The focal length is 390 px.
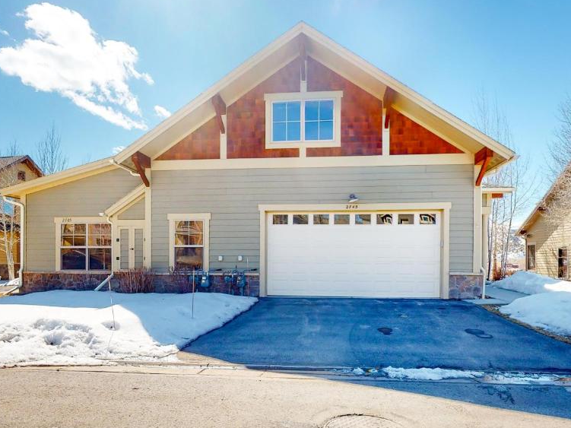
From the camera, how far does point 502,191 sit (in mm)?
13892

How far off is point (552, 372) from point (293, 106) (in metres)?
8.49

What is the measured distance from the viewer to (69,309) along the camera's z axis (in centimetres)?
770

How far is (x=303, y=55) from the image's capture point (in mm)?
10774

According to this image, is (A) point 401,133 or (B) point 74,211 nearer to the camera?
(A) point 401,133

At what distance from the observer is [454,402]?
4181 millimetres

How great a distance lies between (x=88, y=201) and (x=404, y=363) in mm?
11520

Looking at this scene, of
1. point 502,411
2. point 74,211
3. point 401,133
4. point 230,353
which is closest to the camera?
point 502,411

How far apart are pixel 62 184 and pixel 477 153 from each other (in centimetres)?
1298

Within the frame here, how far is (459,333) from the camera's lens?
7.15m

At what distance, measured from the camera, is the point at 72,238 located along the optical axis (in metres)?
13.0

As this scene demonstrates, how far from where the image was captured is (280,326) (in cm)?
764

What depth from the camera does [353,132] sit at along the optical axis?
11.0m

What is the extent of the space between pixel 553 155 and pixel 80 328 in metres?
20.1

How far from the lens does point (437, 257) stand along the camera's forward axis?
35.7 ft

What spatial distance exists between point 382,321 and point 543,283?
312 inches

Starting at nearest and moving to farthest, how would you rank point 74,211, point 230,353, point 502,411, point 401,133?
1. point 502,411
2. point 230,353
3. point 401,133
4. point 74,211

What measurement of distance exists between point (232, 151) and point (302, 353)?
686 centimetres

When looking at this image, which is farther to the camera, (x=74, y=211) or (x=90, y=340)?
(x=74, y=211)

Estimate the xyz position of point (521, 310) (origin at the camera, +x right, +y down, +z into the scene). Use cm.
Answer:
(505, 206, 873)

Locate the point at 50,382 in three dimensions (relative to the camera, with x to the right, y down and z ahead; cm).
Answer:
(-280, 199, 459)

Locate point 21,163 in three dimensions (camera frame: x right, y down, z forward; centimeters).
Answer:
(-1701, -330, 2450)

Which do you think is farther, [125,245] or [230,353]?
[125,245]
